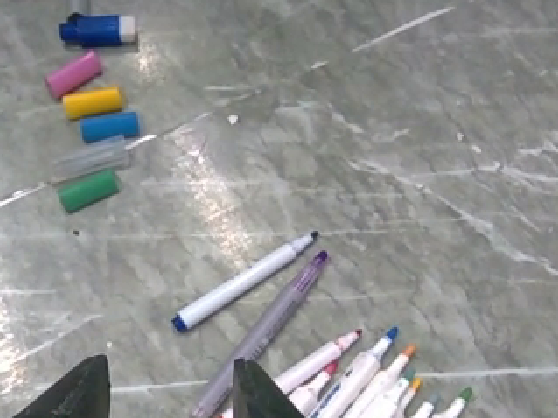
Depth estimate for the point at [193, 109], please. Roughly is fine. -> 38 centimetres.
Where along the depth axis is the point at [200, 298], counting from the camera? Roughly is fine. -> 35 centimetres.
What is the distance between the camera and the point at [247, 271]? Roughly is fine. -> 35 centimetres.
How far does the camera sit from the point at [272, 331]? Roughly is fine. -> 34 centimetres.
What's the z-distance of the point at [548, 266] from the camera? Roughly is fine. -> 37 centimetres.
